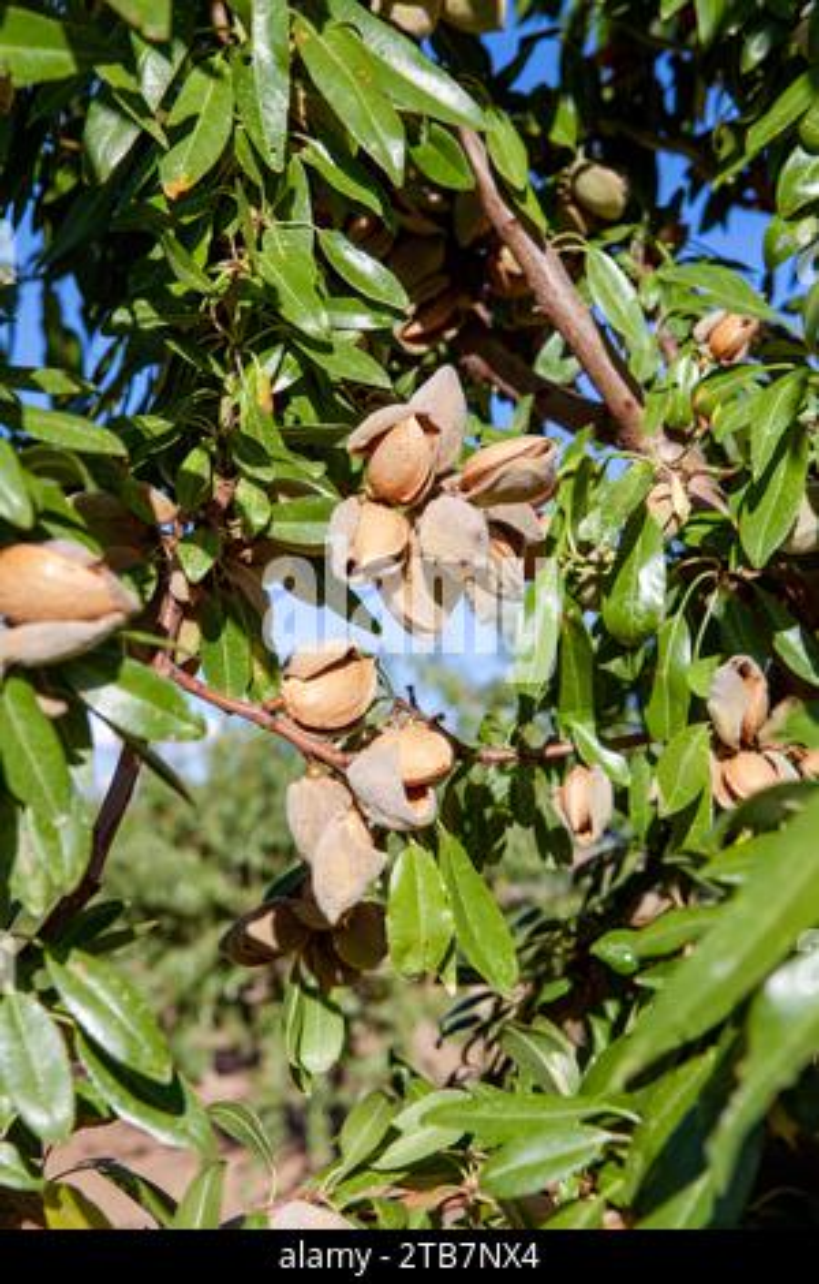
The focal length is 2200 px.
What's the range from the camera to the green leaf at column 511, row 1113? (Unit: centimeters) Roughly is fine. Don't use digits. Seventy-three centimetres.
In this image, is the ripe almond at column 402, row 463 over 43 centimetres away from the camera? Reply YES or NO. YES.
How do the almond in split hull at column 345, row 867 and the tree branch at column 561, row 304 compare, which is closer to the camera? The almond in split hull.
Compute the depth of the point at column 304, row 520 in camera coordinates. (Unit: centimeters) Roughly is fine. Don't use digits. Eighty-two centimetres.
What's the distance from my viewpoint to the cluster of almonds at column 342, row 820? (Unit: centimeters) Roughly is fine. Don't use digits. Seventy-nine centimetres.
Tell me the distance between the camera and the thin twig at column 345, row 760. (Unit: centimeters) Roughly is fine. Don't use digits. Seventy-nine centimetres.
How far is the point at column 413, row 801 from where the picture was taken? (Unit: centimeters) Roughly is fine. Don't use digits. Eighty centimetres.
